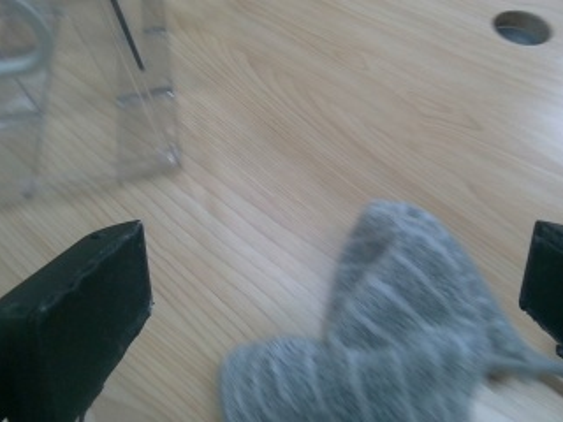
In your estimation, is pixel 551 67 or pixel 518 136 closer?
pixel 518 136

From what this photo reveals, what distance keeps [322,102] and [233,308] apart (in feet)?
0.545

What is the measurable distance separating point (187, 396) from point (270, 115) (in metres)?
0.192

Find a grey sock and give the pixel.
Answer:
(394, 324)

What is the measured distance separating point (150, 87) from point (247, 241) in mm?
161

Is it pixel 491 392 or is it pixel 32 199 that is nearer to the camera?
pixel 491 392

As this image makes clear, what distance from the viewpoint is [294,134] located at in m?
0.273

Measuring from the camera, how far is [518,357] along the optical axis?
183 millimetres

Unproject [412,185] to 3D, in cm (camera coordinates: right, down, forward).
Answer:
(8.6, -1.7, 24.5)

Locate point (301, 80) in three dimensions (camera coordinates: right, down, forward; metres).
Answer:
(0.016, -0.104, 0.302)

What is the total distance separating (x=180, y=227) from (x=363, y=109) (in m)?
0.156

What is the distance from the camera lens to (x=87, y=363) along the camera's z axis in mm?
67

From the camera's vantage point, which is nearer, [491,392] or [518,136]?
[491,392]

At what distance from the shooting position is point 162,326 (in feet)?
0.685

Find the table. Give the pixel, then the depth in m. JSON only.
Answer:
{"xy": [350, 115], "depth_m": 0.280}

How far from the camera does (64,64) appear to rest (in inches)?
12.88

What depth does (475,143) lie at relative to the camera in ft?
0.854

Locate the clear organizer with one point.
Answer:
(51,97)

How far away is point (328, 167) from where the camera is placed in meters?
0.256

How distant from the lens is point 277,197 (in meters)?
0.247
